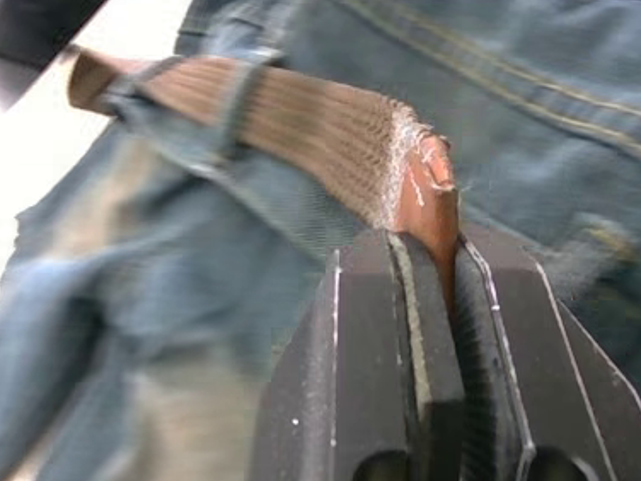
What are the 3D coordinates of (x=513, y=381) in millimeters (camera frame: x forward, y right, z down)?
(61, 18, 13)

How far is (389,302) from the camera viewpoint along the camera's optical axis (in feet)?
0.227

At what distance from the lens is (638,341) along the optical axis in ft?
0.491

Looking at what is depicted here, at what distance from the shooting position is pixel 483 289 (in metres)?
0.071

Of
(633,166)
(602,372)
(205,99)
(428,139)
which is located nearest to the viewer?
(602,372)

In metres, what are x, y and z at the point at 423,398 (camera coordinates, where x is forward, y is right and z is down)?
(0.061, 0.009, 0.014)

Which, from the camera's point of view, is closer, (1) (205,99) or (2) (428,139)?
(2) (428,139)

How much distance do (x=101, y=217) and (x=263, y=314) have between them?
0.217 meters

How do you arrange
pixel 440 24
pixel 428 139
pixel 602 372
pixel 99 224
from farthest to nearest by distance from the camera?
pixel 99 224 > pixel 440 24 > pixel 428 139 > pixel 602 372

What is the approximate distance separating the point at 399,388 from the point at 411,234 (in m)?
0.030

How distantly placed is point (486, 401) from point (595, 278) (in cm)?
9.9

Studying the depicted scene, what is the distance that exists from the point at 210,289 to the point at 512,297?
0.228m

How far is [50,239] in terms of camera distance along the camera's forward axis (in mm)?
479

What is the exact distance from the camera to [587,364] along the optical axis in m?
0.063

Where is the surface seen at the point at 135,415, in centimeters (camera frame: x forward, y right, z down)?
(27.9, -7.5, 7.1)

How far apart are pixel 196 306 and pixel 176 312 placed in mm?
10

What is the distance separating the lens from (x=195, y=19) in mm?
421

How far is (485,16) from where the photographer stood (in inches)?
8.62

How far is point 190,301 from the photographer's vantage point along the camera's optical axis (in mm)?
288

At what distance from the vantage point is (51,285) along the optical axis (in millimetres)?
349

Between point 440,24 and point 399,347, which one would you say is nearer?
point 399,347

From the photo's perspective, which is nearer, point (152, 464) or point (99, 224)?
point (152, 464)

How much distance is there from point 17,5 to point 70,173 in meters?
0.526
